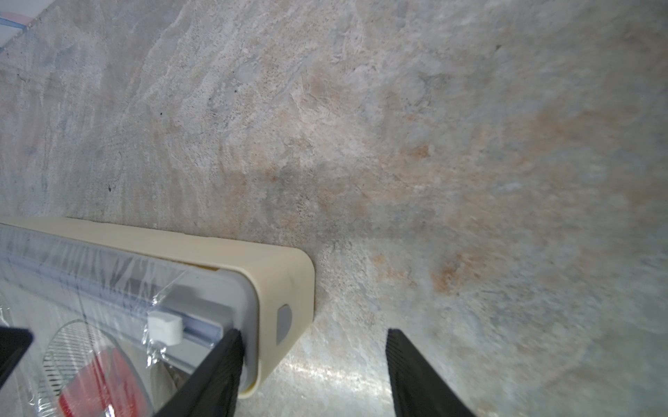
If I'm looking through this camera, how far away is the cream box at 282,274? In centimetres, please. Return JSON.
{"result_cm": 11.8}
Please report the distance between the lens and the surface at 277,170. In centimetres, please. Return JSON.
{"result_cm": 16.5}
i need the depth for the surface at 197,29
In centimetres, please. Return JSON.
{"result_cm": 19.5}
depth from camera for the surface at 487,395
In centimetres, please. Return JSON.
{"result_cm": 11.6}
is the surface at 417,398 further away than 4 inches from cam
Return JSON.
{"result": false}
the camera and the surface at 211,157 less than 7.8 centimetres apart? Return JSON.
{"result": false}
